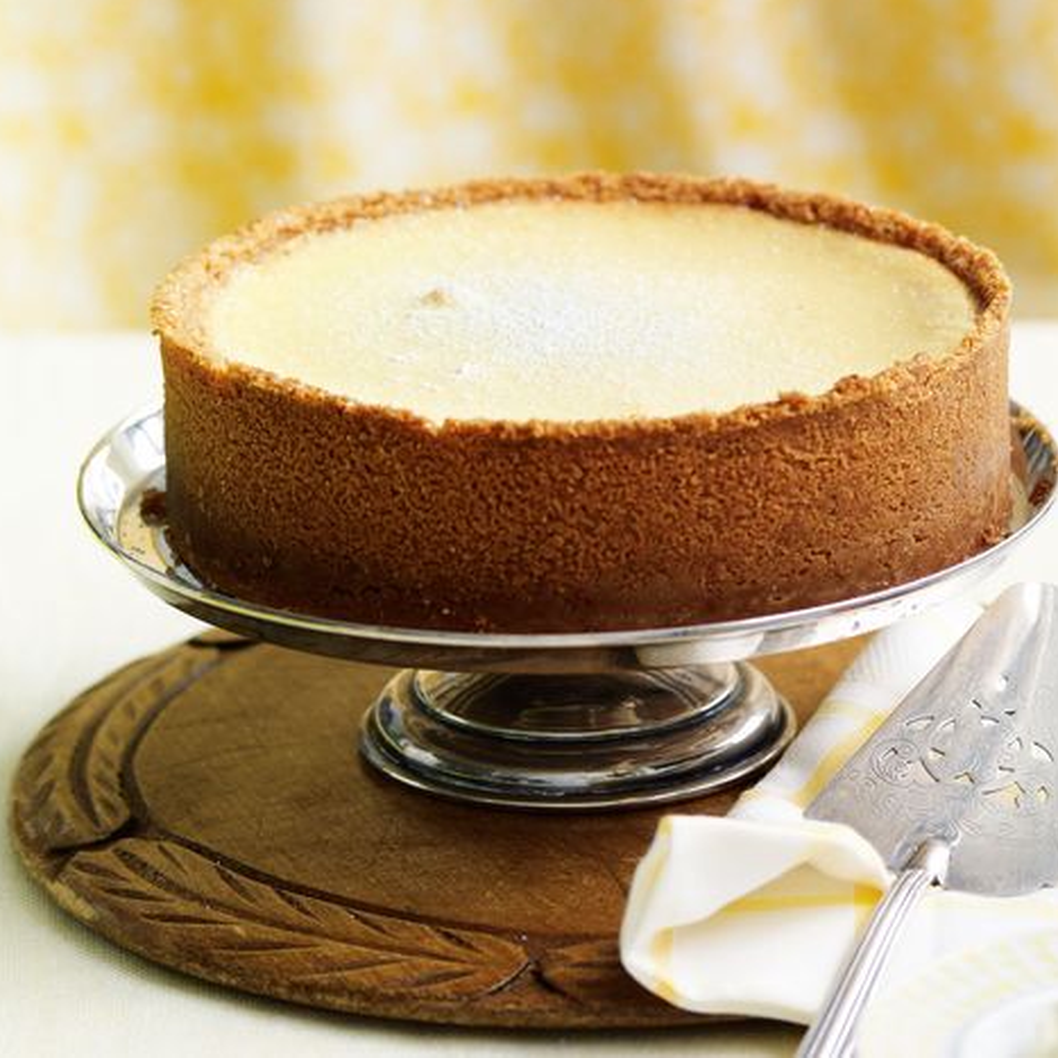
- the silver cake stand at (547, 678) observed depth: 110.2 cm.
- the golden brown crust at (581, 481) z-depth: 98.9 cm.
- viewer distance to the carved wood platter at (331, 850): 102.2 cm.
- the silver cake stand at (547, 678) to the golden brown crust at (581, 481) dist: 12.8 cm.
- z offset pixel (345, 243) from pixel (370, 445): 16.1 cm.
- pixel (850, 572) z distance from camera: 103.0 cm.
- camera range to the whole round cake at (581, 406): 101.6 cm.
